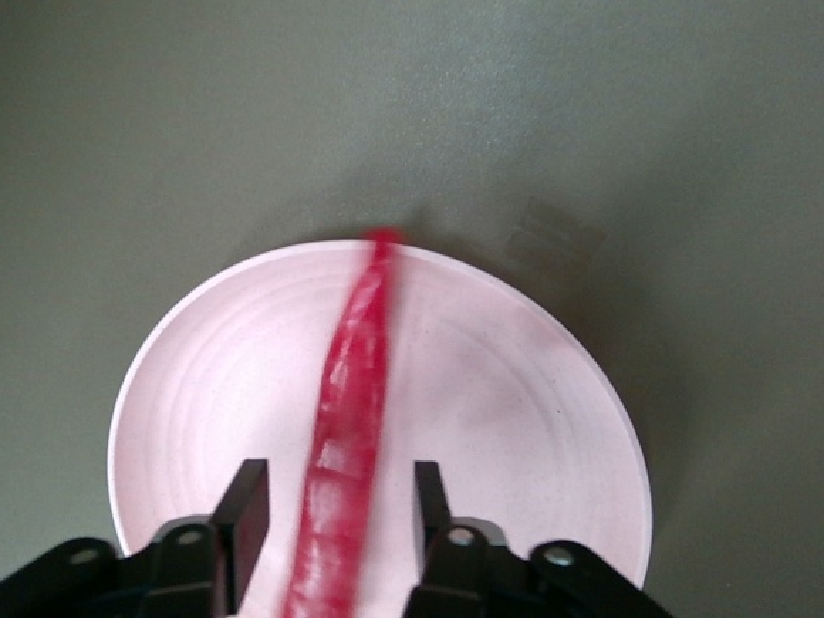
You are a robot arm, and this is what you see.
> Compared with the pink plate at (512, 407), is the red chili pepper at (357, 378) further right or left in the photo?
left
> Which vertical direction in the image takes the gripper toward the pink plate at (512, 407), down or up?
up
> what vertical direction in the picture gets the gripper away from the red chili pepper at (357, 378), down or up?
down
